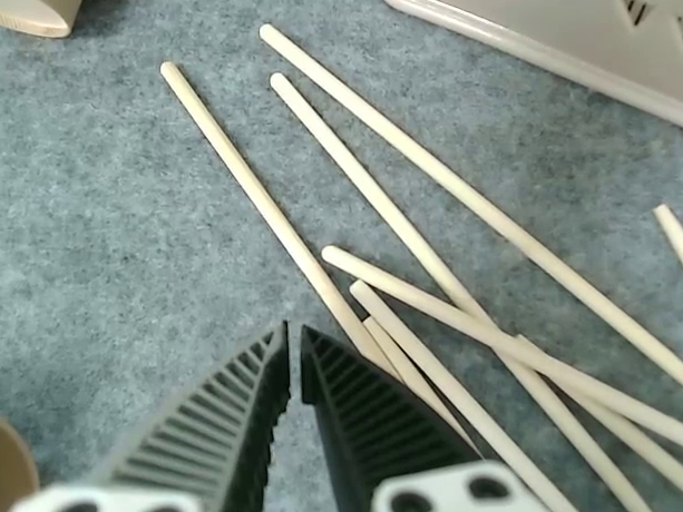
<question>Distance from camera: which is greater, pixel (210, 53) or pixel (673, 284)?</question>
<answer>I'd go with pixel (210, 53).</answer>
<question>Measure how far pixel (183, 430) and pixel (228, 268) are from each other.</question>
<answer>Roughly 8.7 cm in a straight line.</answer>
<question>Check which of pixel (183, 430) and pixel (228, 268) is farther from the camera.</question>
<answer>Pixel (228, 268).</answer>
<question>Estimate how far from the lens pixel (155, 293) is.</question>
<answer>About 17.3 cm from the camera.</answer>
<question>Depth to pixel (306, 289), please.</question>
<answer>About 16.9 cm.</answer>
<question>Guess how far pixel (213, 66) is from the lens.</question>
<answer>Estimated at 18.5 cm.</answer>
